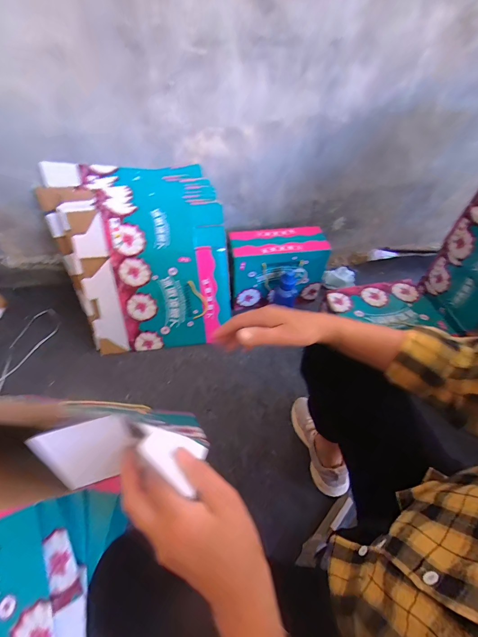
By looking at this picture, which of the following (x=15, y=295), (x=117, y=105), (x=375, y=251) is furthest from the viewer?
(x=375, y=251)

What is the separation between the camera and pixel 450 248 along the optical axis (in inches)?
37.75

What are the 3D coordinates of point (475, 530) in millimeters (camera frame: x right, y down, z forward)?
(202, 181, 247)

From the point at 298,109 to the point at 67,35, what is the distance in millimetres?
643

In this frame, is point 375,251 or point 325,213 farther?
point 375,251

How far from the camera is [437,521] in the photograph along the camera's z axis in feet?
0.939

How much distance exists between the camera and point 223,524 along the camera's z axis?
8.80 inches

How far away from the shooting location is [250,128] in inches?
34.75

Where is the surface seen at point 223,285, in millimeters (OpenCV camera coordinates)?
(-53, -116, 1018)

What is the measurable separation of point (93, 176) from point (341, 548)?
3.478 ft

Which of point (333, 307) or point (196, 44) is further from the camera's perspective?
point (333, 307)

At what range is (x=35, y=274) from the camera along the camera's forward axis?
42.44 inches

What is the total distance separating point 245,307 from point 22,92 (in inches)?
34.49

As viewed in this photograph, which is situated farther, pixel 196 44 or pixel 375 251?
pixel 375 251

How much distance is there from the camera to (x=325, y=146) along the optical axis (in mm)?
1036

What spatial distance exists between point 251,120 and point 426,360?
0.840 m

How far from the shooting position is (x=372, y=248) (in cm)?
136.8

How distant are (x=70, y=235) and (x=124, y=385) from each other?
0.491 m

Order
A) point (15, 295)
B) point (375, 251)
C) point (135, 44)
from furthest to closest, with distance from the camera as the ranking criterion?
point (375, 251) > point (15, 295) > point (135, 44)

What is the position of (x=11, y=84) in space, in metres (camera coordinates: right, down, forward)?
(-0.539, -0.556, 0.688)

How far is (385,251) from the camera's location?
135.6cm

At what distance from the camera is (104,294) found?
3.070 ft

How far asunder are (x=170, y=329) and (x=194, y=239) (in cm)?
32.1
